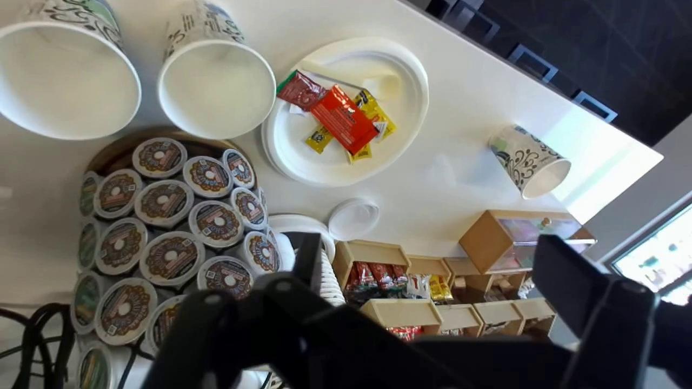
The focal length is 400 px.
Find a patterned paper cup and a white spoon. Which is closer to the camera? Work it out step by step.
Patterned paper cup: pixel (537, 168), depth ≈ 59.0 cm
White spoon: pixel (383, 84), depth ≈ 50.1 cm
Comparison: 50.1 < 59.0
Closer to the camera: white spoon
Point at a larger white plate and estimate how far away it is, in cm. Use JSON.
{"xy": [361, 55], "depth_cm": 45.5}
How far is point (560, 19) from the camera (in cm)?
171.7
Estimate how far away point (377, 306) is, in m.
0.647
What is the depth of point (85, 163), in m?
0.430
